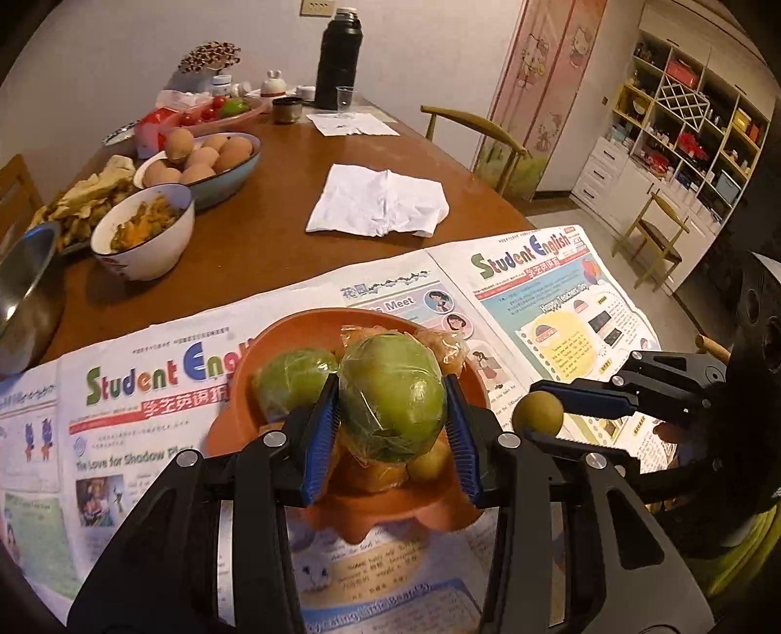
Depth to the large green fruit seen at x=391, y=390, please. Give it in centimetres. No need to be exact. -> 9 centimetres
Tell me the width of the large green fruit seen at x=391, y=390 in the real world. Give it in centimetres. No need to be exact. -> 4 centimetres
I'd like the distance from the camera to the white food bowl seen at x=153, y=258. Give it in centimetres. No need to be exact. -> 19 centimetres
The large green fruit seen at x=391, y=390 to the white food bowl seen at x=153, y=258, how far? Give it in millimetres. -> 232 millimetres
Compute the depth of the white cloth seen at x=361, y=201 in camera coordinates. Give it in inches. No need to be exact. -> 14 inches
